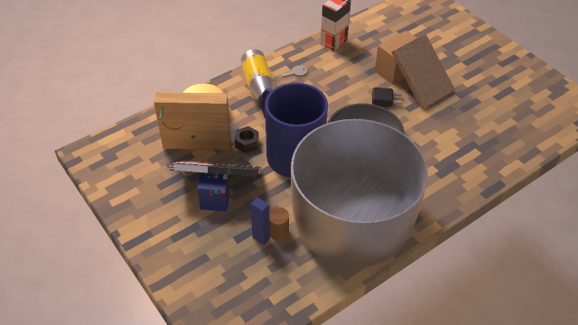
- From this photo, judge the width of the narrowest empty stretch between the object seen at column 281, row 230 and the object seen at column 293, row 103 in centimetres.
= 9.3
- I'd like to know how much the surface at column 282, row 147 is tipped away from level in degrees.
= 90
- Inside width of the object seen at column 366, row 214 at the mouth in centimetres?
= 18.8
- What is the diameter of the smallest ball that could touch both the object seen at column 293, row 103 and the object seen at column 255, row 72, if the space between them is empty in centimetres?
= 3.6
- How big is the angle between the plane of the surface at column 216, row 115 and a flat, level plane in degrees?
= 90
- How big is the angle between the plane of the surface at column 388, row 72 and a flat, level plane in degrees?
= 90
